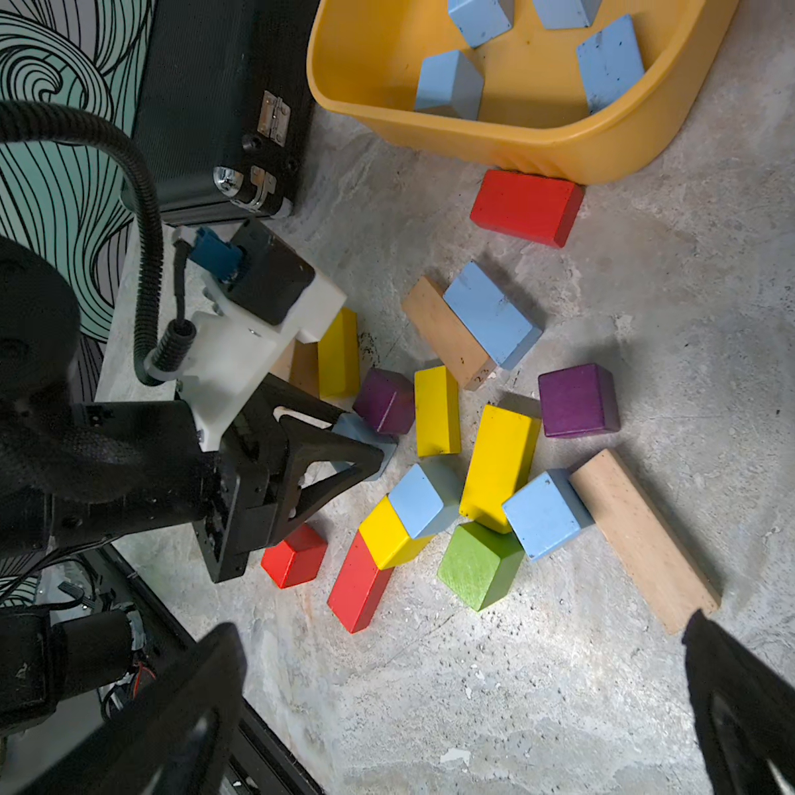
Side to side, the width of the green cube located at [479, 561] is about 4 centimetres.
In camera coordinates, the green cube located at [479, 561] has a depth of 23 centimetres.
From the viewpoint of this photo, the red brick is 25 centimetres away.
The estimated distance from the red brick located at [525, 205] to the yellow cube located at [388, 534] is 19 centimetres.
